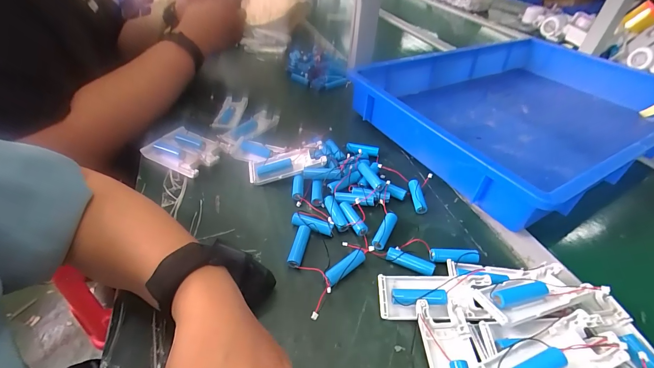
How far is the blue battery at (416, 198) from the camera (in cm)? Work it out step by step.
Edge pixels: (412, 179), (422, 214)
True size ≈ 4.7 cm
Apparent size = sqrt((422 - 412)^2 + (214 - 179)^2) = 36 px
Focal length ≈ 300 px
Depth = focal length * true size / apparent size = 300 * 4.7 / 36 = 39.2 cm
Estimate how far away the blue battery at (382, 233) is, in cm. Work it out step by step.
Edge pixels: (393, 213), (375, 249)
True size ≈ 4.7 cm
Apparent size = sqrt((393 - 375)^2 + (249 - 213)^2) = 40 px
Depth = focal length * true size / apparent size = 300 * 4.7 / 40 = 35.2 cm
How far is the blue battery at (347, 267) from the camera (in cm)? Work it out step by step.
Edge pixels: (327, 280), (364, 253)
True size ≈ 4.7 cm
Apparent size = sqrt((364 - 327)^2 + (280 - 253)^2) = 46 px
Depth = focal length * true size / apparent size = 300 * 4.7 / 46 = 30.7 cm
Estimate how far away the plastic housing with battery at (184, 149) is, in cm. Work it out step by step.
Edge pixels: (140, 152), (219, 147)
True size ≈ 11.7 cm
Apparent size = sqrt((219 - 140)^2 + (152 - 147)^2) = 79 px
Depth = focal length * true size / apparent size = 300 * 11.7 / 79 = 44.4 cm
